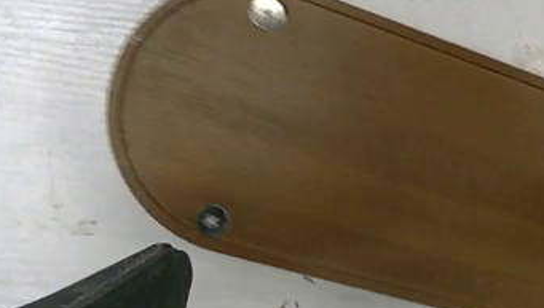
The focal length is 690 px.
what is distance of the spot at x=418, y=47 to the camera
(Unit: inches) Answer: Roughly 10.3 in.
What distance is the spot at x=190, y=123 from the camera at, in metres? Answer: Roughly 0.258 m.
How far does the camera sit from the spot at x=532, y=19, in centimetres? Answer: Roughly 29.2 cm.
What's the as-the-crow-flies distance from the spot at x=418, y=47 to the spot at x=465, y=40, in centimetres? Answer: Roughly 4.0 cm.
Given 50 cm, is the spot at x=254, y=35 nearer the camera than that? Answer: Yes.
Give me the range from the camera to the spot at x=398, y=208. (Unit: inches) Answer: Roughly 10.3 in.
